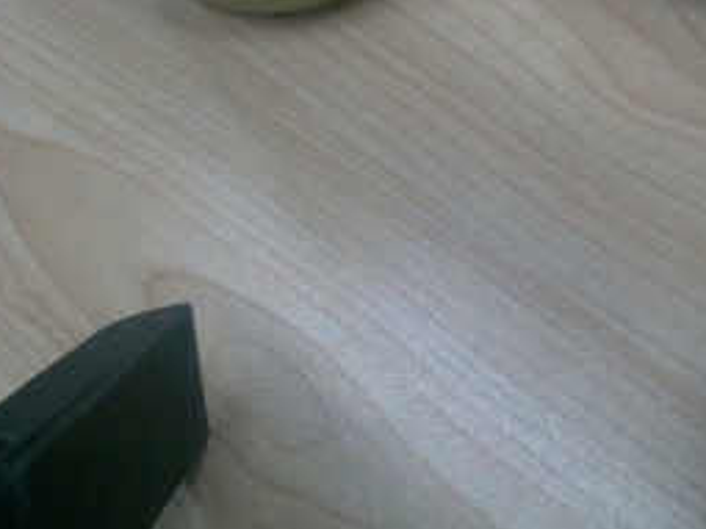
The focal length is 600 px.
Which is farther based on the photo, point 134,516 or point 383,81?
point 383,81

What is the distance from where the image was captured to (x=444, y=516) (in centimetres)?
9.2

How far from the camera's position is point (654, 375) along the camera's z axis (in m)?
0.098

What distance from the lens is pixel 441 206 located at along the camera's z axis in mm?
122

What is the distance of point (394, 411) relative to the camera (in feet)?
0.335

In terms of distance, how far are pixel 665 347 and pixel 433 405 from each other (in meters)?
0.043

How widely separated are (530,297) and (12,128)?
0.121 metres

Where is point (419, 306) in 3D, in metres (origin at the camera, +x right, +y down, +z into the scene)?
(0.013, 0.008, 0.112)

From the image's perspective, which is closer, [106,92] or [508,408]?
[508,408]

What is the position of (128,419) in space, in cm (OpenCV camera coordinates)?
(-2.5, 1.8, 7.1)

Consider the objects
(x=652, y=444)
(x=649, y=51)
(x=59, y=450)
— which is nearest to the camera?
(x=59, y=450)

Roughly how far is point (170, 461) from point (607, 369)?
71mm

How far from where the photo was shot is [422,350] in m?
0.107

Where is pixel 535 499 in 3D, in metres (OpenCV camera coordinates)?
(0.029, 0.037, 0.091)

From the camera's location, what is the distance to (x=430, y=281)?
0.114m

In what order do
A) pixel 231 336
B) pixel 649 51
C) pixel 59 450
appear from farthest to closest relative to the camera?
pixel 649 51
pixel 231 336
pixel 59 450

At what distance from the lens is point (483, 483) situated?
94 mm

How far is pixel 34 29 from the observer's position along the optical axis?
0.542ft

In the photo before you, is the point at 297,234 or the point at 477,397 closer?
the point at 477,397

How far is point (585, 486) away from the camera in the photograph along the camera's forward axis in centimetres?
9.1

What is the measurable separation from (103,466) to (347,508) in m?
0.042

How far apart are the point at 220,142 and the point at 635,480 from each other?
107 millimetres

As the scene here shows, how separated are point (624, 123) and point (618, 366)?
0.190 ft
